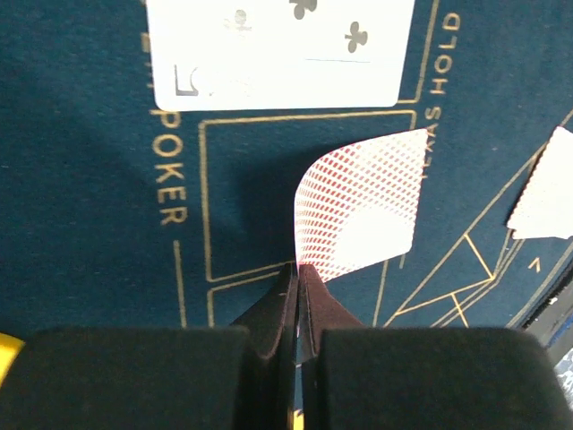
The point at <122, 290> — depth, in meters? It's about 0.130 m away.
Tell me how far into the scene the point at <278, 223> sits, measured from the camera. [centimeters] About 14.8 cm from the camera.
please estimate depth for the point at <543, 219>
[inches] Roughly 9.4 in.
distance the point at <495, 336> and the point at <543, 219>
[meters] Approximately 0.254 m.
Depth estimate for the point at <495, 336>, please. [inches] The depth is 1.3 in.
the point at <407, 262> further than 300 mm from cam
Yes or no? no
